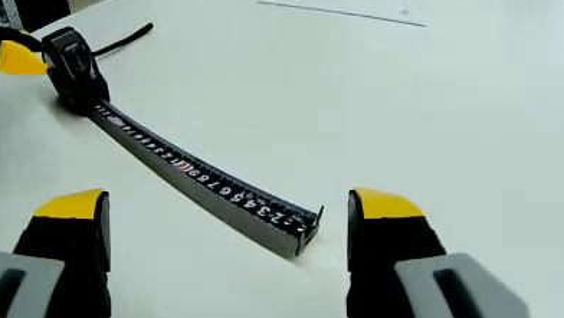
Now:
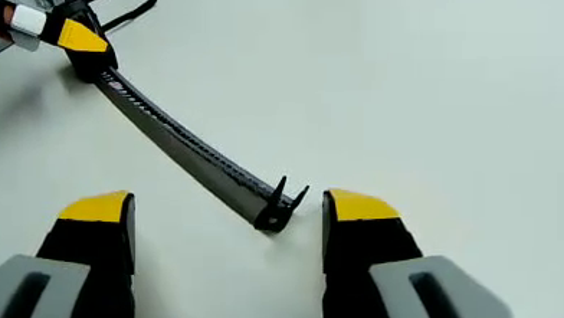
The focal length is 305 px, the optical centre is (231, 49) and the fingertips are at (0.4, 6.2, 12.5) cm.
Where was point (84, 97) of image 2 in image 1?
[78, 130]
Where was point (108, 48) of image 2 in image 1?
[100, 80]
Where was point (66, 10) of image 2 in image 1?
[62, 42]
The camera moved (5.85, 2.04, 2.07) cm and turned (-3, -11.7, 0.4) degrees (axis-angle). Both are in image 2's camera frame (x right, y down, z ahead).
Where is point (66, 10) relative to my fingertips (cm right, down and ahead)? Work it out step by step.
Same point in image 1: (62, 42)
Lens distortion: noticeable, but triangulation still works here
With the camera's turn undone = (62, 42) rotated by (3, 11.7, -0.4) degrees = (136, 28)
Disparity in x = 136 - 66 = 70 px
Pixels from centre = 136 - 231 = -95 px
Depth = (focal length * move right - pixels from centre * move ahead) / disparity = (305 * 5.85 - (-95) * 2.07) / 70 = (1784.25 - (-196.65)) / 70 = 1980.9 / 70 = 28.3 cm
Right of the camera ≈ -17.1 cm
Down from the camera ≈ -4.1 cm
From the fingertips = (right, down, depth) - fingertips = (-17.1, -4.1, 28.3) - (0.4, 6.2, 12.5) = (-17.5, -10.3, 15.8) cm
Is that point where the fingertips would close? no
